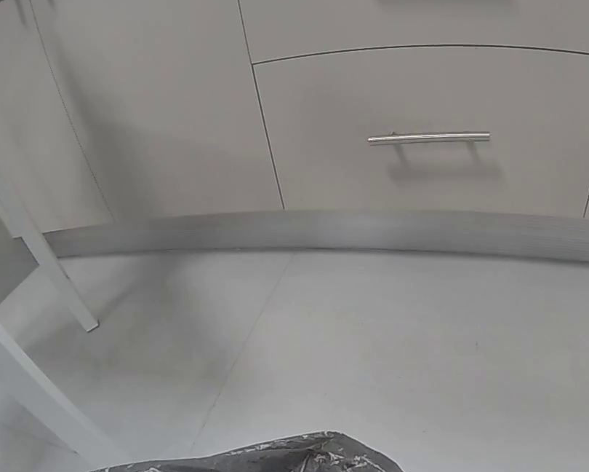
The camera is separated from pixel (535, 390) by 350 millimetres.
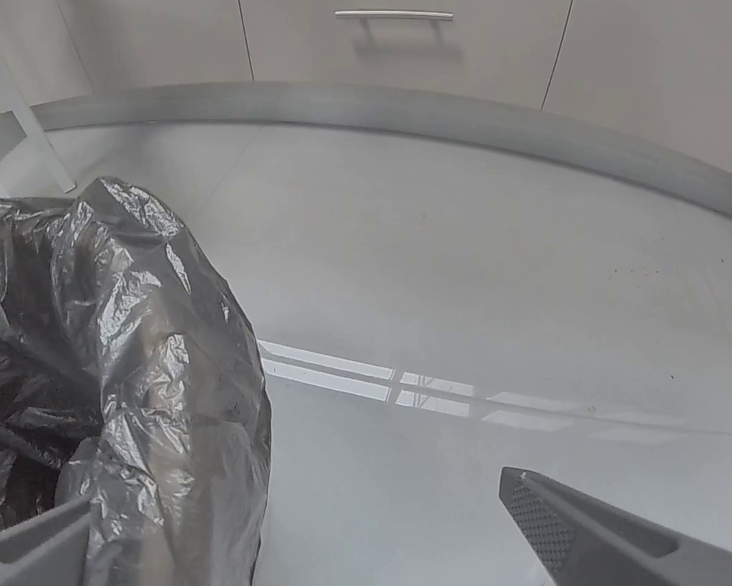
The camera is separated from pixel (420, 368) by 362 millimetres.
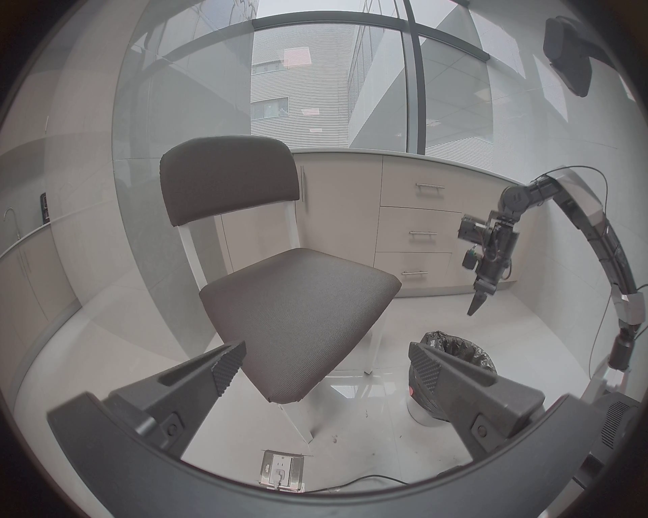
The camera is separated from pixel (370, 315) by 298 millimetres.
